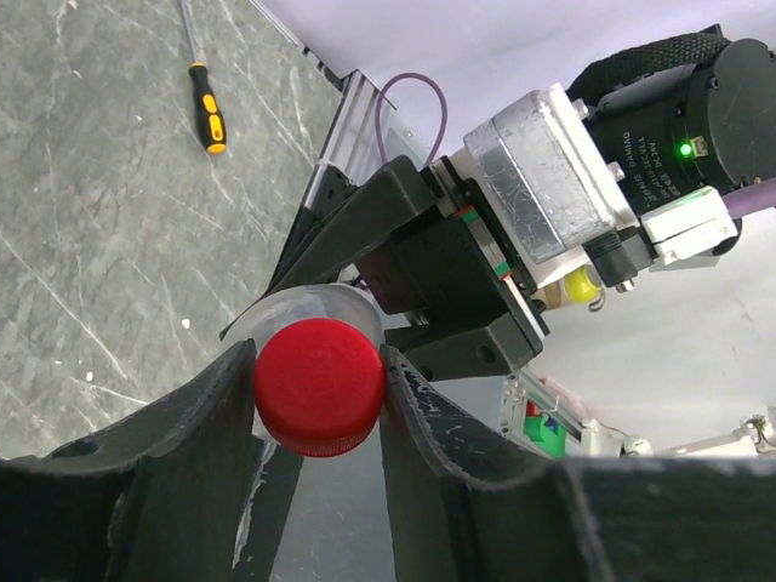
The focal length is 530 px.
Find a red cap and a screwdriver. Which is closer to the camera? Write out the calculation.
Red cap: at (318, 376), depth ≈ 12.5 cm
Screwdriver: at (207, 109), depth ≈ 57.4 cm
Comparison: 12.5 < 57.4
Answer: red cap
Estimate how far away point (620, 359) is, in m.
1.90
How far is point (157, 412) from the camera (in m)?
0.09
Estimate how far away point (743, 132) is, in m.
0.18
